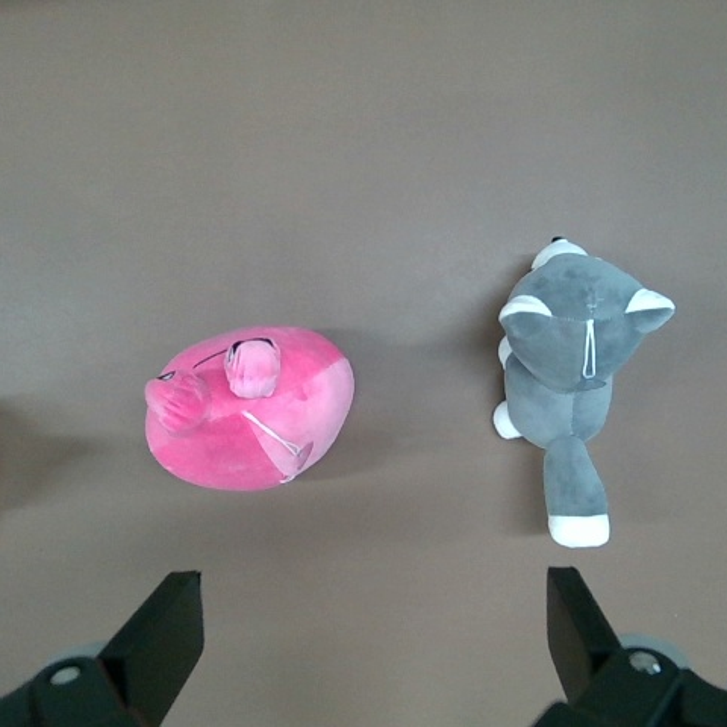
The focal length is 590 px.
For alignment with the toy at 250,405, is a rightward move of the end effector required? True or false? False.
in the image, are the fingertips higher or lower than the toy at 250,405 Lower.
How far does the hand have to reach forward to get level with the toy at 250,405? 30.2 cm.
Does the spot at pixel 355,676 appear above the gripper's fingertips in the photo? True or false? False.
